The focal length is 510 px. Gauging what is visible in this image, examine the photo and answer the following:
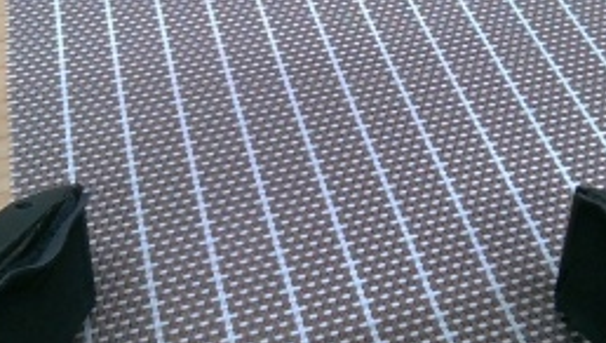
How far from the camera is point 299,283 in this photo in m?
0.099

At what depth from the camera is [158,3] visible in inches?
5.23

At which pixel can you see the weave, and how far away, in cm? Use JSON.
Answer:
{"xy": [334, 135], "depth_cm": 11.5}

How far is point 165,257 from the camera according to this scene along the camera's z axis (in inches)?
3.94

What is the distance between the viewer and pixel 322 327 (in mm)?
95

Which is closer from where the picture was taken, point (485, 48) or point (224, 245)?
point (224, 245)

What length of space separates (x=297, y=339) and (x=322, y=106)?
5.3 cm

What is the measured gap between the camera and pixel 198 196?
0.107 m

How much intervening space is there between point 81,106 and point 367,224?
71 mm

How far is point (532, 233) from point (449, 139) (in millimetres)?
26

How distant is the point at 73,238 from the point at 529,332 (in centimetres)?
8.2

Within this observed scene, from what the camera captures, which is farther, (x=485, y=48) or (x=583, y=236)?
(x=485, y=48)

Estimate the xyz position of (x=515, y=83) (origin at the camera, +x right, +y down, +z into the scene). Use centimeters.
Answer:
(5.0, -2.1, 12.4)

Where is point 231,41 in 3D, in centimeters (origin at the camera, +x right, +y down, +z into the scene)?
(-1.8, -3.3, 12.8)

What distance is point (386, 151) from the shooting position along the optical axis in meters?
0.114

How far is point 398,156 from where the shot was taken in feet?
0.372

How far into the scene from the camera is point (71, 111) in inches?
4.55

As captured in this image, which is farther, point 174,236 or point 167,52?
point 167,52
